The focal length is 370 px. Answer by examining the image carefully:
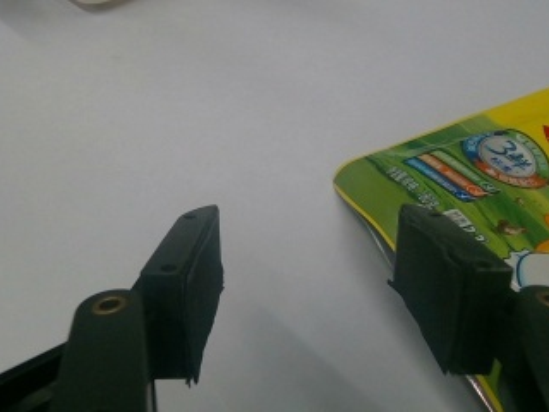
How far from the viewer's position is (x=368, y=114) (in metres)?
0.22

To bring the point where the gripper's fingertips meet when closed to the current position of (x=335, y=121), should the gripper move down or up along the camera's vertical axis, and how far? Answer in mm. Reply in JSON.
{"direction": "up", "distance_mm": 56}

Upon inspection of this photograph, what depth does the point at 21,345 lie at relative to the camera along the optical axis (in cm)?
14.4

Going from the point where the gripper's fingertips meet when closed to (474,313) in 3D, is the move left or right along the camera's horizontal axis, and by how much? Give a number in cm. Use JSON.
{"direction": "right", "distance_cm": 2.8}

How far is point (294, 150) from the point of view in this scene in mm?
205

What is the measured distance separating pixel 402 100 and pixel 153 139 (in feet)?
0.49

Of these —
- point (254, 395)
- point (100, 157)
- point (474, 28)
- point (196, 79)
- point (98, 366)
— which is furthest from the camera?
point (474, 28)

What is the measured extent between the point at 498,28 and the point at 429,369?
0.26 m

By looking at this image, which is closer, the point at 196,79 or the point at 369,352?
the point at 369,352

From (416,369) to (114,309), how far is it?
11.2 cm

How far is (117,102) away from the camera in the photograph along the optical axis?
237 mm

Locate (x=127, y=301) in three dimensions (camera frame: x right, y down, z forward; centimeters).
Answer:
(-2.6, 1.7, 6.6)

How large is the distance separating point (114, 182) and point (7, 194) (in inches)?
2.16

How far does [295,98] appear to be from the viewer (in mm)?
232

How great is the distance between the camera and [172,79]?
0.821 ft

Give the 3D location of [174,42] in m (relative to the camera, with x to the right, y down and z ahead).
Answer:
(-0.075, -0.123, 0.280)

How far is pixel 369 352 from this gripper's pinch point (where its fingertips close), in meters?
0.06

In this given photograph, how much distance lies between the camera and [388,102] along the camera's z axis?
0.23m

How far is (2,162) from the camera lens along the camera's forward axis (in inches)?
8.19

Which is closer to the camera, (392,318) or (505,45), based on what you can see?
(392,318)

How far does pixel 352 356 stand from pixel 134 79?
0.719ft

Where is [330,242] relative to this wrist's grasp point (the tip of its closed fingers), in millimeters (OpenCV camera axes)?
(15, 10, 55)

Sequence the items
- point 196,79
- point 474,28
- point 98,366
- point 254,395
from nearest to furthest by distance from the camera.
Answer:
point 98,366 < point 254,395 < point 196,79 < point 474,28

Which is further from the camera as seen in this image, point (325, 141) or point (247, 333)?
point (325, 141)

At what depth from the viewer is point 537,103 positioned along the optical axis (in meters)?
0.20

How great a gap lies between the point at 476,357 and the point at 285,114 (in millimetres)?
177

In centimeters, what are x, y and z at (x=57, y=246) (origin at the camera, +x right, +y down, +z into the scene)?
(-10.0, 1.9, 17.2)
